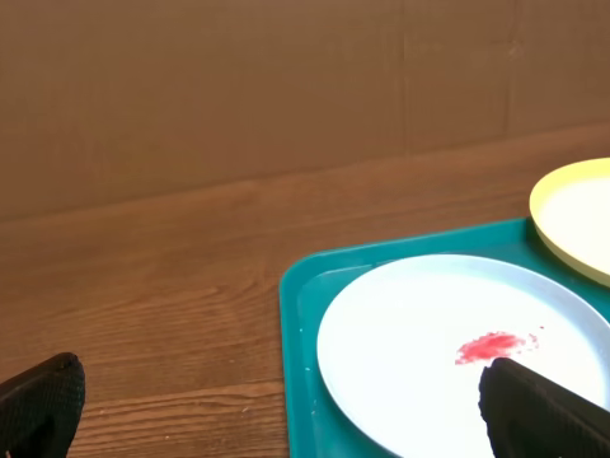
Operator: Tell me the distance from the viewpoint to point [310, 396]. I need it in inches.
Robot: approx. 10.9in
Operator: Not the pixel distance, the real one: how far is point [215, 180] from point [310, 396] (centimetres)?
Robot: approx. 42.3cm
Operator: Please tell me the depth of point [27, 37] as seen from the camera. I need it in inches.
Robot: approx. 20.4in
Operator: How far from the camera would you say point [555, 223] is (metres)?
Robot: approx. 0.373m
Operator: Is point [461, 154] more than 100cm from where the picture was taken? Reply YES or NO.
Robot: NO
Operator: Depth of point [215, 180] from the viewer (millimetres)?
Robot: approx. 629mm
